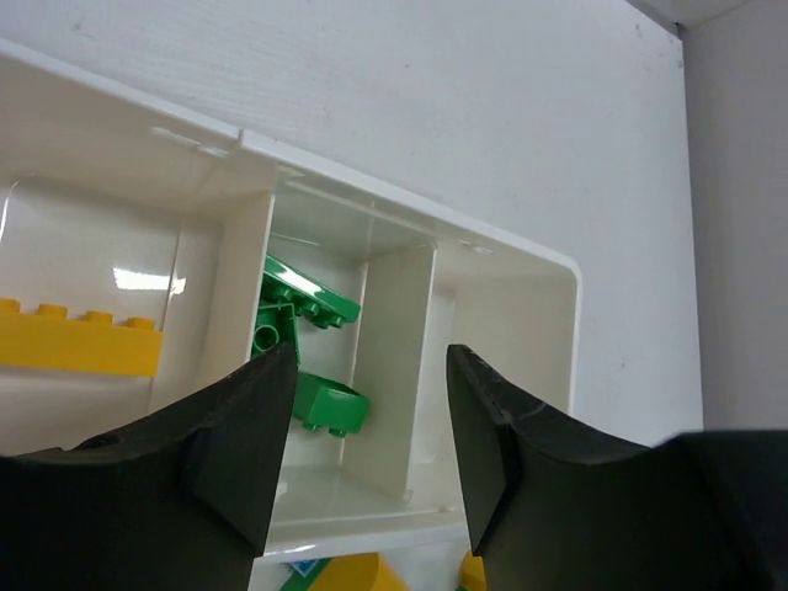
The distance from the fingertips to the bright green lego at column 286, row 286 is 0.096 m.
